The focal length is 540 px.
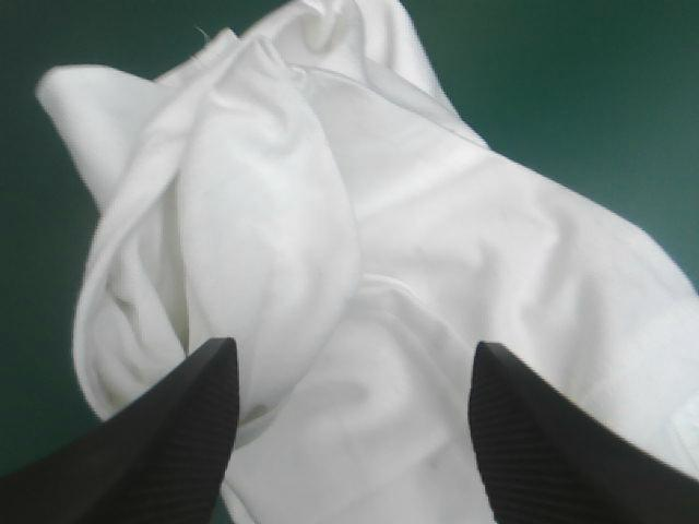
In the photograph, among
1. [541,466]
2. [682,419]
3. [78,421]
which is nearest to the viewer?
[541,466]

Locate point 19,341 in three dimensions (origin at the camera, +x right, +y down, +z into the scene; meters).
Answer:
(-0.149, 0.047, 0.246)

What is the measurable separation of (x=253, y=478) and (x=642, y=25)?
24.6cm

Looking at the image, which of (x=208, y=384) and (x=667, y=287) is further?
(x=667, y=287)

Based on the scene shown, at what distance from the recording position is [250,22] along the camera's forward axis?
0.868ft

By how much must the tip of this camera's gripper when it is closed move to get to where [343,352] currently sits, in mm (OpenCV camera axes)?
(-3, 12, 84)

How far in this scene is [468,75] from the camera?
243 mm

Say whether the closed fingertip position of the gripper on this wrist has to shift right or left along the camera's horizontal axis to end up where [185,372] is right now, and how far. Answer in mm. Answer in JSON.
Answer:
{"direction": "left", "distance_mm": 31}

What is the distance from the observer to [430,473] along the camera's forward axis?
0.628 ft

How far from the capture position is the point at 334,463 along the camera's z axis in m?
0.20

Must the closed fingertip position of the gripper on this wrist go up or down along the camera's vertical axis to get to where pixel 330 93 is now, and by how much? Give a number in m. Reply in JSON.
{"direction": "up", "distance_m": 0.094}

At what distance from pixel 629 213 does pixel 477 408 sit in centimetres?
14.1

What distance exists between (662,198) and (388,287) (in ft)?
0.38

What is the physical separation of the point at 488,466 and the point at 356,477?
0.318 feet

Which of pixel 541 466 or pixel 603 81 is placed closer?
pixel 541 466

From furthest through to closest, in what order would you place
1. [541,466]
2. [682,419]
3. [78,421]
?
1. [78,421]
2. [682,419]
3. [541,466]

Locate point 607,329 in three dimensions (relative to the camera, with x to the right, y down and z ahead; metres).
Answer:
(0.090, 0.032, 0.189)

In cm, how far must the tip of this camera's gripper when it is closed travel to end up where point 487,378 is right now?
3.0

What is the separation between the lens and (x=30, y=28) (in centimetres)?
28.8

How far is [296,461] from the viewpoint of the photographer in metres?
0.20

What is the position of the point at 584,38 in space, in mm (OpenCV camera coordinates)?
(104, -87, 239)

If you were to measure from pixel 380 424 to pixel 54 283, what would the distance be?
0.16m

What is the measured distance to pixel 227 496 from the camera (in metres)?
0.20

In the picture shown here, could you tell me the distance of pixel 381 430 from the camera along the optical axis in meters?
0.20

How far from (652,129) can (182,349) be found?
207 millimetres

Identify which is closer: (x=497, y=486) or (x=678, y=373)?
(x=497, y=486)

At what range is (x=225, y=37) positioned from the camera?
10.24 inches
